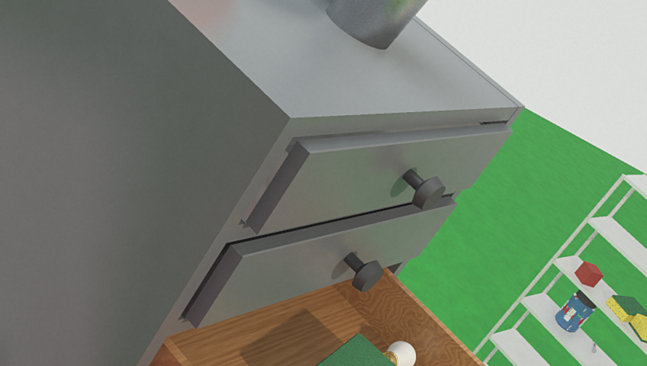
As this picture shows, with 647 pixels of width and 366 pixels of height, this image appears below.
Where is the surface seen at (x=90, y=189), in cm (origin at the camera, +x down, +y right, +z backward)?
(0.4, -15.6, -61.5)

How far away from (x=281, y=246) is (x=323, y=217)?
0.037m

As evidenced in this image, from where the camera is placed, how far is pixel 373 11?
2.269 ft

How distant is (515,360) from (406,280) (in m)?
0.534

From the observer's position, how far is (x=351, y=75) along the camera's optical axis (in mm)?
633

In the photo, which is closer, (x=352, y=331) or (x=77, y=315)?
(x=77, y=315)

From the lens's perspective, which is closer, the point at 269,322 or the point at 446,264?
the point at 269,322

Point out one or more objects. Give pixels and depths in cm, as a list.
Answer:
- bulb [401,354]: 82.9 cm

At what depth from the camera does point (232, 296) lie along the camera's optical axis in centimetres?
60.9

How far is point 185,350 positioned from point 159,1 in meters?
0.284

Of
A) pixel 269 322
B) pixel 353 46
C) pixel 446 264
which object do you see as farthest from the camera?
pixel 446 264

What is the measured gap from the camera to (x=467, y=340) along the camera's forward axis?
303.6 cm

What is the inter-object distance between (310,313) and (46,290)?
0.896 ft

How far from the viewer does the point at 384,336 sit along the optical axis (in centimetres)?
87.8

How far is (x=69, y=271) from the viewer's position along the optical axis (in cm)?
63.4

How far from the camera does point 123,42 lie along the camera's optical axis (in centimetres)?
58.6

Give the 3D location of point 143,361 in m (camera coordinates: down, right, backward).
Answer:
(0.119, -0.120, -0.609)

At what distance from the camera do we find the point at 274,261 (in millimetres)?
618
